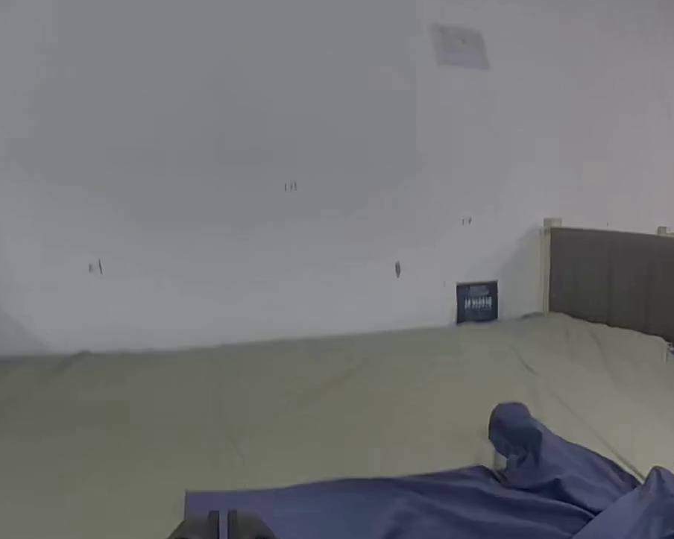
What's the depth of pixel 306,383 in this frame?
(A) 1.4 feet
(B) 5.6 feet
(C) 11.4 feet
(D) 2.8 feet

D

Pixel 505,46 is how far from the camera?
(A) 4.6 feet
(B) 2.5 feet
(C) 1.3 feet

A

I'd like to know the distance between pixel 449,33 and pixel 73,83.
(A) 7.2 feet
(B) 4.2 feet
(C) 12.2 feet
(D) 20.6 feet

B

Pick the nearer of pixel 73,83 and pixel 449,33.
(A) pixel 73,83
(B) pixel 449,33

A

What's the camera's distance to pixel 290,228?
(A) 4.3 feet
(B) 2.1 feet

A

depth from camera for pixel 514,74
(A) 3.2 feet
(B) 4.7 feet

B

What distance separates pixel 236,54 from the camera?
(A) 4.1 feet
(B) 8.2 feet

A

